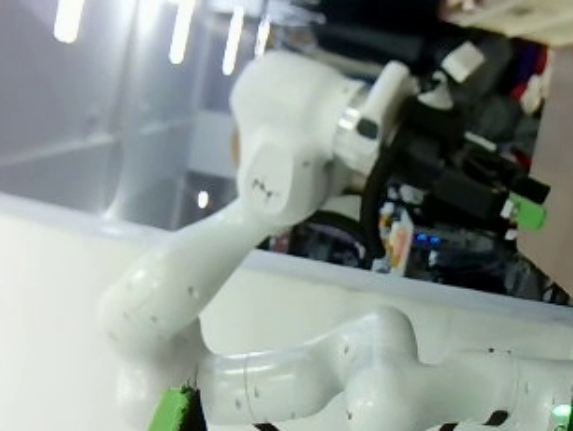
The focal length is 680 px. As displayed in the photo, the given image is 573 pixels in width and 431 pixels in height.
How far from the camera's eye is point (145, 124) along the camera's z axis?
11.657 feet

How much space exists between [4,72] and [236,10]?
189.9 centimetres

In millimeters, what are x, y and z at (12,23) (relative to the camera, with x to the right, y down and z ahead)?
(-984, -658, 2222)

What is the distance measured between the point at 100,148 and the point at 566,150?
2.521m

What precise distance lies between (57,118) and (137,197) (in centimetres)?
99.5

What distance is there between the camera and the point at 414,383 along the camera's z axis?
0.847m

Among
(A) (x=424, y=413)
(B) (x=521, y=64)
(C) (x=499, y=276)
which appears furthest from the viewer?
(C) (x=499, y=276)

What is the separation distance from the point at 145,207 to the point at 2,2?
174.0 centimetres

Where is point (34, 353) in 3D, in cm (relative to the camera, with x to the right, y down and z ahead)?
(-68.2, 37.1, 173.5)

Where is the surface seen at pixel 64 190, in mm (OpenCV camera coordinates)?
(-949, -99, 2810)

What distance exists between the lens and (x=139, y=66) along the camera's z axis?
3.347 m

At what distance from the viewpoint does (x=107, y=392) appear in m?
1.736

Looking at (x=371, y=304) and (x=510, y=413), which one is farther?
(x=371, y=304)

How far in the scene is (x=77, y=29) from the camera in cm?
268.8

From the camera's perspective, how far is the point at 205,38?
4.037 m

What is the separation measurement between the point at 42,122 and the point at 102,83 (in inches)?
21.01

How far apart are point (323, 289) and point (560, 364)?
2.794 feet

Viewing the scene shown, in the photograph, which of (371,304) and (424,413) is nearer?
(424,413)

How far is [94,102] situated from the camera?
2.972 m

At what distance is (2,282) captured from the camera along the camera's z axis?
1711mm

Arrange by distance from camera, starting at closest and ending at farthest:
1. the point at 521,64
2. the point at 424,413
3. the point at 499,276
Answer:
the point at 424,413 < the point at 521,64 < the point at 499,276

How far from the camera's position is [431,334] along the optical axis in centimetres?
168.3

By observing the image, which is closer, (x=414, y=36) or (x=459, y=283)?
(x=414, y=36)
